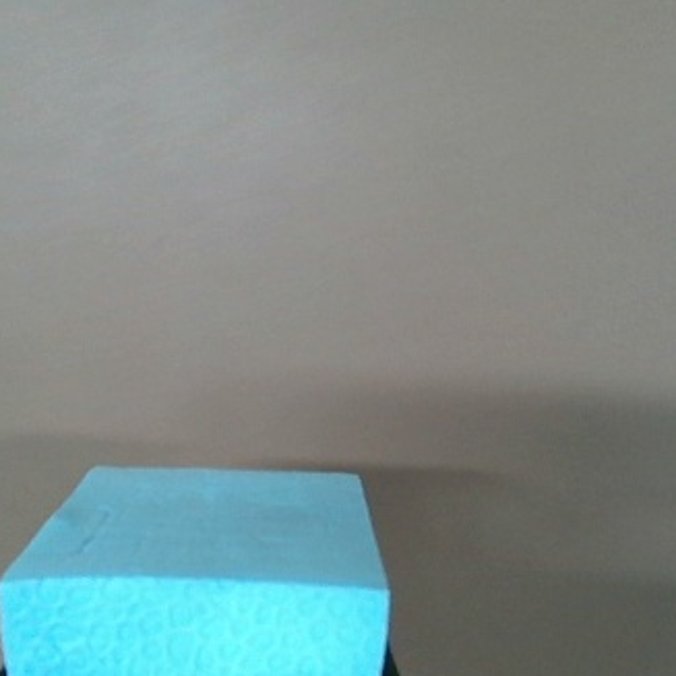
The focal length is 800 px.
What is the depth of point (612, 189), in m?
0.24
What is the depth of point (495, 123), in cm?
23.8
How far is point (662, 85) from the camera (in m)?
0.23
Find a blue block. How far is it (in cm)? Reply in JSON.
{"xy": [195, 612], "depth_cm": 11.7}
